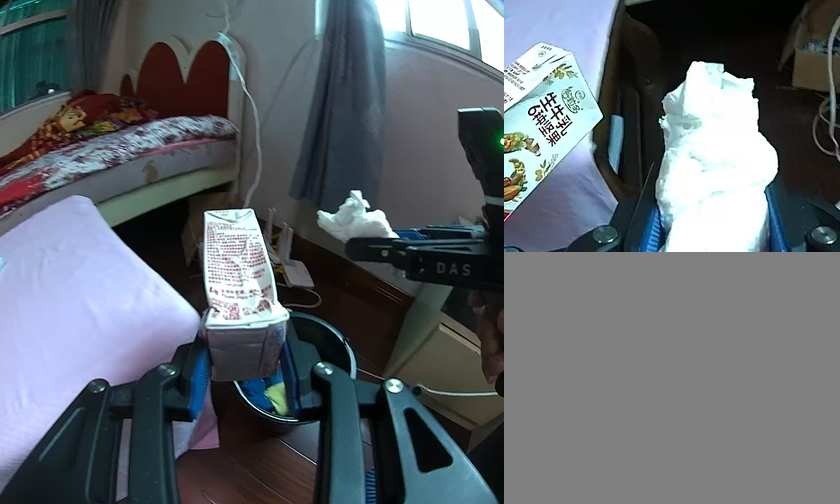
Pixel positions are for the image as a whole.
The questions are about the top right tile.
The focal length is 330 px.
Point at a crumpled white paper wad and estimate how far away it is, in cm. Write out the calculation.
Location: (714, 179)
Endpoints: (656, 184), (765, 191)
Size in the image = √((765 - 656)² + (191 - 184)²) = 109 px
Actual size ≈ 3.3 cm
Distance from the camera = focal length · actual size / size in the image = 330 · 3.3 / 109 = 10.0 cm
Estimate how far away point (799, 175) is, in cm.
69.5
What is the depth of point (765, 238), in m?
0.088
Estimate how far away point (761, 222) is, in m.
0.089
